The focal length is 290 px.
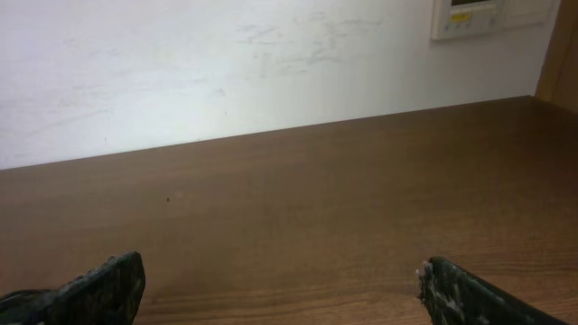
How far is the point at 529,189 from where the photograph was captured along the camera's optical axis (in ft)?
1.203

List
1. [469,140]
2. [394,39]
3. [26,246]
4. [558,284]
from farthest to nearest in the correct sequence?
[394,39] → [469,140] → [26,246] → [558,284]

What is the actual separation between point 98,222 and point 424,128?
22.27 inches

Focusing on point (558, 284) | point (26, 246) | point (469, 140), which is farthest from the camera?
point (469, 140)

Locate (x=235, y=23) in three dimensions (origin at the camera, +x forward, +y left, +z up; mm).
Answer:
(524, 92, 247)

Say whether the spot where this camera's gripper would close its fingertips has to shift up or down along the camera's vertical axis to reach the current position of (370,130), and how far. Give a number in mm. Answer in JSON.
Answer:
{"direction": "up", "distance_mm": 95}

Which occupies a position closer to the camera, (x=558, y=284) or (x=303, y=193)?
(x=558, y=284)

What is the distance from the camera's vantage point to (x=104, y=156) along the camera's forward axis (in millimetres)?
622

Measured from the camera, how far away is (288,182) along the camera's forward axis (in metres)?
0.447

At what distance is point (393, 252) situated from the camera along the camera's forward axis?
308 millimetres

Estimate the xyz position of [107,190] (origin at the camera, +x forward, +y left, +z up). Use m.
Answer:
(0.494, 0.303, -0.050)

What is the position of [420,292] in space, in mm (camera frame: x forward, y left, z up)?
(264, -121, -119)

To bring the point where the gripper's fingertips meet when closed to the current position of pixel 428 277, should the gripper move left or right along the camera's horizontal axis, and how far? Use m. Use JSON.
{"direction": "right", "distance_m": 0.045}

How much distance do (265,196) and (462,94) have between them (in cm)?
48.4

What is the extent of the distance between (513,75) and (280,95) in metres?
0.482

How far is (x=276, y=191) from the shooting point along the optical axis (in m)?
0.432

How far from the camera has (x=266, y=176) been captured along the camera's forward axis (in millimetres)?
470

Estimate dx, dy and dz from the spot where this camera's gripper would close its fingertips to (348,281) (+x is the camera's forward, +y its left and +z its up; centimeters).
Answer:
(19.0, -6.0, -8.2)

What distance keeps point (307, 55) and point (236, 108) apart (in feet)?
0.577

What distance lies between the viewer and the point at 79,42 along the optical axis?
0.522m

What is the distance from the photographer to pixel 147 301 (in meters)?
0.293

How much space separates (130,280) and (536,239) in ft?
1.224

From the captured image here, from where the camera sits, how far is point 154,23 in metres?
0.516

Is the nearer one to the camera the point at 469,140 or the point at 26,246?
the point at 26,246

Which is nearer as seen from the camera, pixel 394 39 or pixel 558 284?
pixel 558 284

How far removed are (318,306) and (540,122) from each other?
528mm

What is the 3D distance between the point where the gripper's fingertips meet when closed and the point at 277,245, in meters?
0.251
